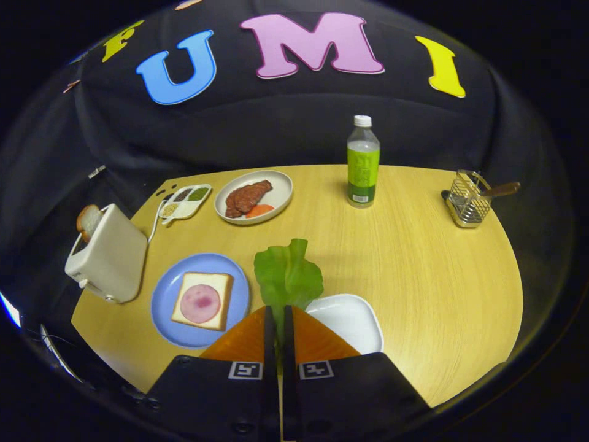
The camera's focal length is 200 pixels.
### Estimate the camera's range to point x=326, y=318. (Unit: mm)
248 millimetres

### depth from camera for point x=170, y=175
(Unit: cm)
75.7 centimetres

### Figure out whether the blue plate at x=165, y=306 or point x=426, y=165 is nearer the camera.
the blue plate at x=165, y=306

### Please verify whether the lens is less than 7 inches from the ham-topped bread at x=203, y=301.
no

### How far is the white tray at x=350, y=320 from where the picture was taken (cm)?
23.8 centimetres

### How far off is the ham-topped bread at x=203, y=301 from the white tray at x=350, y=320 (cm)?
22.4 centimetres

